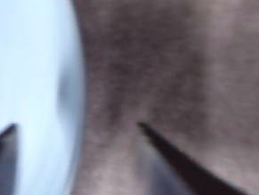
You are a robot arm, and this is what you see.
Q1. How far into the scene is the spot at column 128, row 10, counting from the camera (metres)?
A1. 0.15 m

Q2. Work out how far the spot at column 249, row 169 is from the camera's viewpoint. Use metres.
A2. 0.14 m

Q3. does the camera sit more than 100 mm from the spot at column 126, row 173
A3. Yes

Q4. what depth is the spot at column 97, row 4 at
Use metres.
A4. 0.15 m

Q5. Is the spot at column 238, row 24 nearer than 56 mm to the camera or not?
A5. No

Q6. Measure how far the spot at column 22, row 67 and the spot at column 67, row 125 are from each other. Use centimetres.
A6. 3 cm

